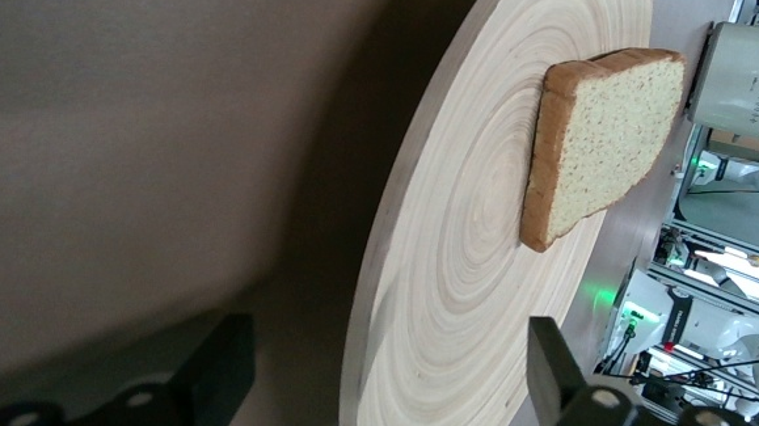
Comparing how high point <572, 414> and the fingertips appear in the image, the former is lower.
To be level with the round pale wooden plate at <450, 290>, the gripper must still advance 81 mm.
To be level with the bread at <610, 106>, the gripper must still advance 137 mm.
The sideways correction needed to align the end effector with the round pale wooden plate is 23 mm right.
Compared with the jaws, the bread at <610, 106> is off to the right.
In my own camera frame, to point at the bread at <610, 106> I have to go up.
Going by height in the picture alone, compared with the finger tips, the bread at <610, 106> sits higher.
